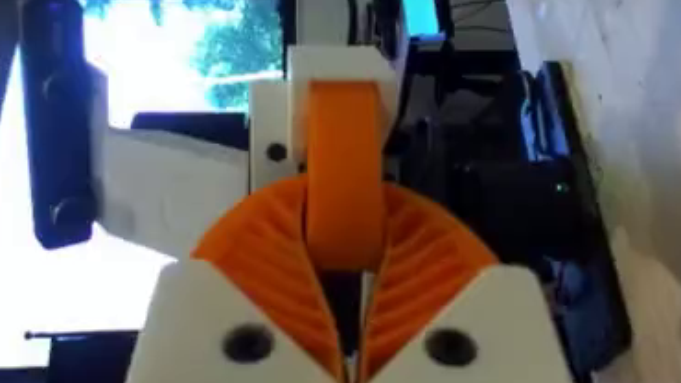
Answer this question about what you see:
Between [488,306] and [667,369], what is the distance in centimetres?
25.7

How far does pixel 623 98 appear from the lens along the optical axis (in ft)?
1.201

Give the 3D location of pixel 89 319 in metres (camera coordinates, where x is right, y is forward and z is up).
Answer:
(-0.878, 2.363, -0.446)

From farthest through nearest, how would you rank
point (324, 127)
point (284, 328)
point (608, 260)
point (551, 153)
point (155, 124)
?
point (551, 153) > point (608, 260) > point (155, 124) > point (324, 127) > point (284, 328)

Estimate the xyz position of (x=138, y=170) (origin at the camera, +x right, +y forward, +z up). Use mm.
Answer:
(-94, 311, 10)

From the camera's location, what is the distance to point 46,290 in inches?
94.10

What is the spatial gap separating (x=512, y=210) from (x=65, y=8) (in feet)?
0.876

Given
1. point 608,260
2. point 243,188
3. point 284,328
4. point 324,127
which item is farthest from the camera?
point 608,260

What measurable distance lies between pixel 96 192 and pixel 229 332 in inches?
9.00

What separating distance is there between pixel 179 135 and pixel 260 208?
185mm

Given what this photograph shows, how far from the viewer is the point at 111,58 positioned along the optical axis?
316.0 centimetres

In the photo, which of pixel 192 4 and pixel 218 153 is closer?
pixel 218 153

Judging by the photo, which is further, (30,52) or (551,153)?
(551,153)

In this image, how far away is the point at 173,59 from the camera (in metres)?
3.169

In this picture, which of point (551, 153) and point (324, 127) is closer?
point (324, 127)

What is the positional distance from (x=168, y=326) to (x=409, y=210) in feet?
0.205

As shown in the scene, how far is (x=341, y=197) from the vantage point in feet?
0.482

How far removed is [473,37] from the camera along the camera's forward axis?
2.528 m

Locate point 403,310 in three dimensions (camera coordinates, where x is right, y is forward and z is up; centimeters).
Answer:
(1.2, 12.8, -2.2)

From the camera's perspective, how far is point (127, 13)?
3196 mm

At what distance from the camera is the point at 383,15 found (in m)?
1.827

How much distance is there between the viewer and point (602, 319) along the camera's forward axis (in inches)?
15.13

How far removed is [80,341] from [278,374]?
6.492 feet
